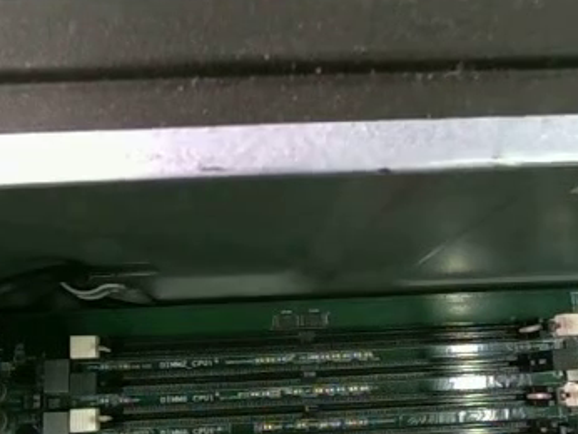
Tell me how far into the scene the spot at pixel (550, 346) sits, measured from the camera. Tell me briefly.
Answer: Around 20.4 centimeters.
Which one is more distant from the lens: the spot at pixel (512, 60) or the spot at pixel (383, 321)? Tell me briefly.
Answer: the spot at pixel (383, 321)
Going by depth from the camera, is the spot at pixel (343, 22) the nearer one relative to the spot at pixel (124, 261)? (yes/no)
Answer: Yes.
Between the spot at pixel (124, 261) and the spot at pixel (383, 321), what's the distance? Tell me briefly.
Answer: 9.0 centimeters
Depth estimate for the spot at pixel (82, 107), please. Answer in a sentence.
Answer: The depth is 6.2 centimeters.
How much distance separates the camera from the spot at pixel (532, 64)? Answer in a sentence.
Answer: It's roughly 6.7 centimeters from the lens.
